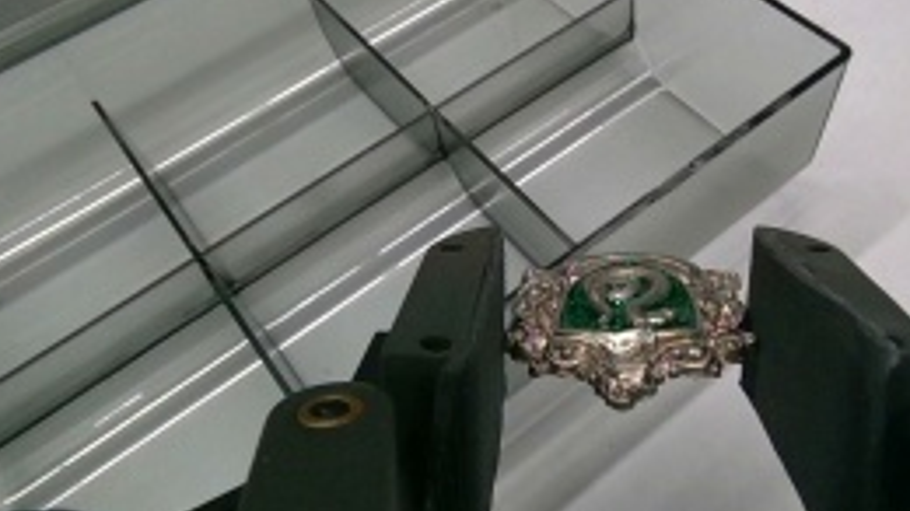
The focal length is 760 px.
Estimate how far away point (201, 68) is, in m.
0.201
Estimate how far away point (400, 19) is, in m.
0.219
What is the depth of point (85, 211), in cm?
18.9
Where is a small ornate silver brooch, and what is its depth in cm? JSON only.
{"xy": [628, 320], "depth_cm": 9.2}
